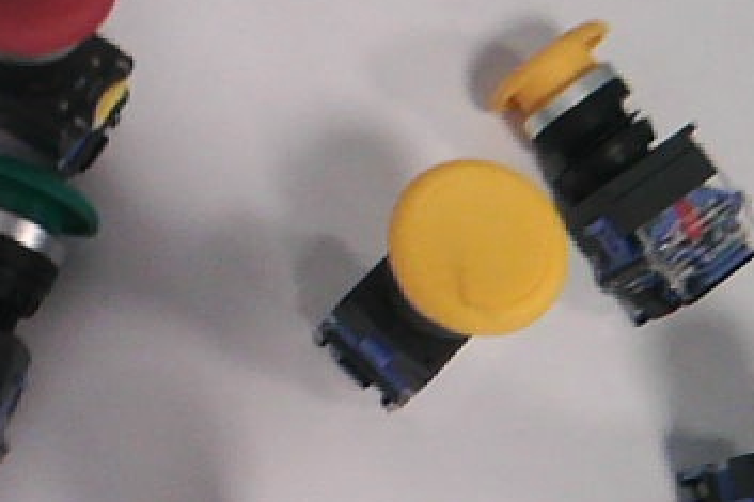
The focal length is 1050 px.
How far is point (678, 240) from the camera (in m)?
0.280
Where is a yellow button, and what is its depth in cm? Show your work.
Pixel: (475, 236)
Opposite edges: (389, 247), (567, 247)
Apparent size = 567 - 389 = 178 px
True size: about 3.8 cm
Depth = focal length * true size / apparent size = 1050 * 3.8 / 178 = 22.4 cm
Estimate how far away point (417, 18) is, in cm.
32.4
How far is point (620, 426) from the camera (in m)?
0.305
